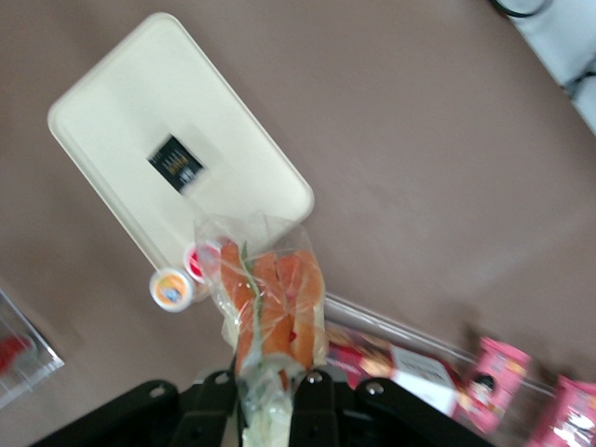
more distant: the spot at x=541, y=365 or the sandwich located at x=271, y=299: spot at x=541, y=365
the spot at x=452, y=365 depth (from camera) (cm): 51.5
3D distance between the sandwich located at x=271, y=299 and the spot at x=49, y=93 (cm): 61.9
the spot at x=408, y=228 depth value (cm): 52.8
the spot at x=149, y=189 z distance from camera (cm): 55.6
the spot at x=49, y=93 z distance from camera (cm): 56.7
